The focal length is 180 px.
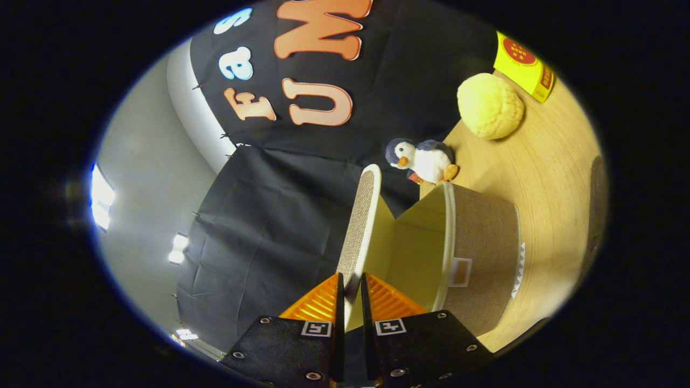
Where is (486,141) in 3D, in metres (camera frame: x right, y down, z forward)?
(0.339, -0.171, 0.321)

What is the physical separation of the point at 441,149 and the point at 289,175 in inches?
34.84

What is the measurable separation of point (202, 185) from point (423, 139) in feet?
9.843

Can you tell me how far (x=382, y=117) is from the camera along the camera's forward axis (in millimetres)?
655

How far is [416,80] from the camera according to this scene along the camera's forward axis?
418mm

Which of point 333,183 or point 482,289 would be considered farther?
point 333,183

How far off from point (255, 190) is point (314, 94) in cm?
73.2

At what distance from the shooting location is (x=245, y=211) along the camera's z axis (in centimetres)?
92.4

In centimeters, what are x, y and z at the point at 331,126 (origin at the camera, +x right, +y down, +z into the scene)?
(-9.1, -41.8, 79.0)

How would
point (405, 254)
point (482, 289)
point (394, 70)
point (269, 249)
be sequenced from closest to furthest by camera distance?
point (482, 289) < point (405, 254) < point (394, 70) < point (269, 249)

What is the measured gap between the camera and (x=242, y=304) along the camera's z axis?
0.672m

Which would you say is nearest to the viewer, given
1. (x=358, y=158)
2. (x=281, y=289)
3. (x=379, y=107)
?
(x=379, y=107)

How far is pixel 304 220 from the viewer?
929 mm

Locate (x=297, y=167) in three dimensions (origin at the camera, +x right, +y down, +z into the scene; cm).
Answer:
(-33.0, -24.3, 105.9)

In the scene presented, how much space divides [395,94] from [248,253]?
43.18 inches

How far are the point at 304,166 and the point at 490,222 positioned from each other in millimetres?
1029

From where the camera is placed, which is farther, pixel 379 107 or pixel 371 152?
pixel 371 152

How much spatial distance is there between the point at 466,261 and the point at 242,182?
1.214 metres

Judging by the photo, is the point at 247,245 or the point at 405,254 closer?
the point at 405,254

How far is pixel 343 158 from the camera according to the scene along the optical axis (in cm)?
103.7

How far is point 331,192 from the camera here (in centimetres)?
101.4

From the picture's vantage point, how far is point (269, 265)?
0.799 m

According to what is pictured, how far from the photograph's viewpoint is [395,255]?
1.095 feet
